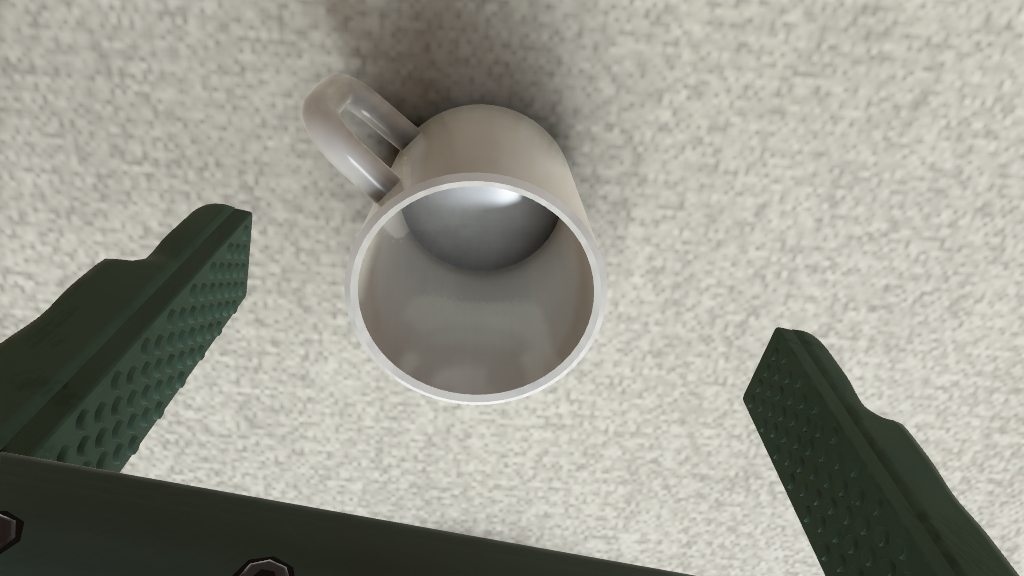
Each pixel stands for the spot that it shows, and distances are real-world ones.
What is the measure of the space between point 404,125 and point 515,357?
3.72 inches

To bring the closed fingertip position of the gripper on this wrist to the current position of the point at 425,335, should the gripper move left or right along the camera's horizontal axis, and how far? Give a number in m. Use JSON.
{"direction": "left", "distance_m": 0.031}

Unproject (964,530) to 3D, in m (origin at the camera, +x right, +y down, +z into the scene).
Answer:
(0.066, 0.035, 0.104)

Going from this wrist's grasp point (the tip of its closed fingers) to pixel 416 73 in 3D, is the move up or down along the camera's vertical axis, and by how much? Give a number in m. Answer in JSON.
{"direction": "up", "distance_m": 0.089}

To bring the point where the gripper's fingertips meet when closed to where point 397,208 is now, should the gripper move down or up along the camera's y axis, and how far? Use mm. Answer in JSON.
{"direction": "up", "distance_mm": 27}

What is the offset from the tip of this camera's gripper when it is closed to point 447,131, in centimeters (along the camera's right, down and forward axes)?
(-2.3, -5.9, 9.5)

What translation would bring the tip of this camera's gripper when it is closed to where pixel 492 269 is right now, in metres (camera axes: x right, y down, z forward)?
(-0.009, -0.013, 0.160)

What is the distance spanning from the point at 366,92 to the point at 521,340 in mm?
104

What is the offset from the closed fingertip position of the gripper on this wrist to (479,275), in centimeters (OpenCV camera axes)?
(-1.4, -1.0, 15.7)

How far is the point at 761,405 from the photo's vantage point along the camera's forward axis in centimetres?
15.1

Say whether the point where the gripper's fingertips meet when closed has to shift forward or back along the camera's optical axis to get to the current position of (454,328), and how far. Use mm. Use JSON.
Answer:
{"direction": "forward", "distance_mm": 116}

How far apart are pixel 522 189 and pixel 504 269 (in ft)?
0.367

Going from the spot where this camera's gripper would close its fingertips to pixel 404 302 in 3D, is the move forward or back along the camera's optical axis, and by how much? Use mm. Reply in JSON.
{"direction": "forward", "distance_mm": 109}

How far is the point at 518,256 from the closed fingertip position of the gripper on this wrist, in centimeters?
15.9

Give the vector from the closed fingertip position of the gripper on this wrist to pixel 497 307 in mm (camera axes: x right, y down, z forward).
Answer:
(-6, 3, 131)

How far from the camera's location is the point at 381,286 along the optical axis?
248mm

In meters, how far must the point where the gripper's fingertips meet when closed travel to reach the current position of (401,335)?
0.100

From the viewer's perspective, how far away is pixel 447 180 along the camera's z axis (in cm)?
20.0

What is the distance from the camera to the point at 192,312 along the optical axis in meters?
0.118

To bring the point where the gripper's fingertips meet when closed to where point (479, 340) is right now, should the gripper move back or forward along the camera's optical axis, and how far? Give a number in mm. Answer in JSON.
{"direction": "forward", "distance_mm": 111}
